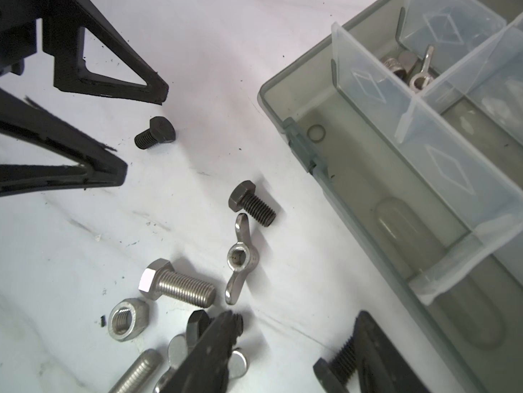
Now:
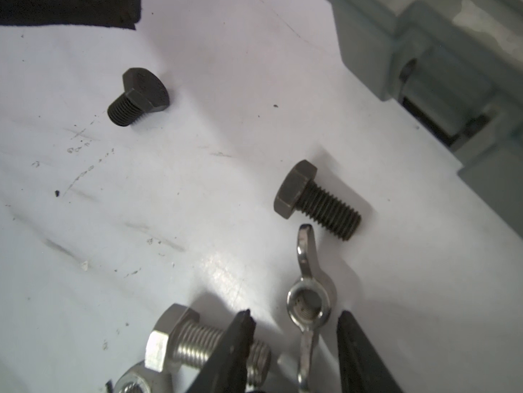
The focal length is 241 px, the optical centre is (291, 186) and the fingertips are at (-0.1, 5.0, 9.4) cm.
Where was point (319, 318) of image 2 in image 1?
[244, 266]
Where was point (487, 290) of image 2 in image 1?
[335, 257]
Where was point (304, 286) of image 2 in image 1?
[237, 247]
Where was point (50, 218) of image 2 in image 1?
[75, 205]
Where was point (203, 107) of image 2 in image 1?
[196, 144]
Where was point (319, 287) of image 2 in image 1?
[245, 248]
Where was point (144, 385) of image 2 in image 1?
[132, 308]
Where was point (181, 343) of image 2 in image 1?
[161, 280]
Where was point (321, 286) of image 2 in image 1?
[246, 248]
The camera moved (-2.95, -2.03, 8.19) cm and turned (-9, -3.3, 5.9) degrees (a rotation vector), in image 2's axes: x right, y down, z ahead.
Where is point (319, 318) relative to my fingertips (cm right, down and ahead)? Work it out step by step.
Match in image 1: (244, 266)
Lens distortion: small
Corrected for the turn = (244, 266) rotated by (9, 3.3, -5.9) degrees = (266, 229)
Disparity in y = 229 - 318 = -89 px
Pixels from centre = 229 - 186 = 43 px
Depth = (focal length * move down - pixels from centre * move ahead) / disparity = (241 * (-2.03) - 43 * 8.19) / (-89) = (-489.23 - 352.17) / (-89) = -841.4 / (-89) = 9.5 cm
Right of the camera: about 1.1 cm
Down from the camera: about 4.9 cm
Offset = (right, down, depth) - fingertips = (1.1, 4.9, 9.5) - (-0.1, 5.0, 9.4) = (1.2, -0.1, 0.1) cm
If I closed now, would that point be between the fingertips? yes
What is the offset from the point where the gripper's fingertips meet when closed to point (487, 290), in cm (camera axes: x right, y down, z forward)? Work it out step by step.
Match in image 1: (335, 257)
Lens distortion: small
Corrected for the turn = (335, 257) rotated by (9, 3.3, -5.9) degrees = (353, 213)
Disparity in x = 353 - 487 = -134 px
Pixels from centre = 353 - 291 = 62 px
Depth = (focal length * move right - pixels from centre * move ahead) / disparity = (241 * (-2.95) - 62 * 8.19) / (-134) = (-710.95 - 507.78) / (-134) = -1218.73 / (-134) = 9.1 cm
Right of the camera: about 7.5 cm
Down from the camera: about 3.7 cm
Offset = (right, down, depth) - fingertips = (7.5, 3.7, 9.1) - (-0.1, 5.0, 9.4) = (7.6, -1.3, -0.3) cm
If I closed now, would that point be between the fingertips? no
